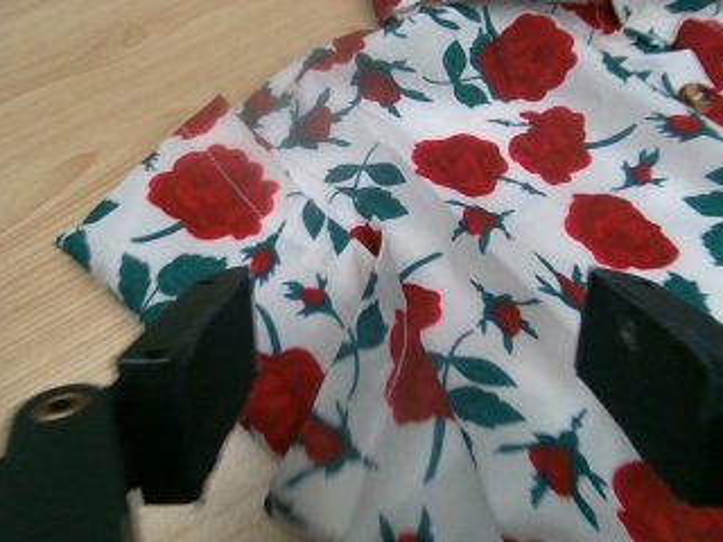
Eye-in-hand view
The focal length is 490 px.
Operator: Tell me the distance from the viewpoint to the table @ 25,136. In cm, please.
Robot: 18.7
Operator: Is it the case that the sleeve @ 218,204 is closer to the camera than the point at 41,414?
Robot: No
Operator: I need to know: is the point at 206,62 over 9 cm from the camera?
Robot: Yes
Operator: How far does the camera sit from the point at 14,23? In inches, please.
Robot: 8.7
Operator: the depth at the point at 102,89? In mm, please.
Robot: 198
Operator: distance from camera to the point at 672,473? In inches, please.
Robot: 2.8
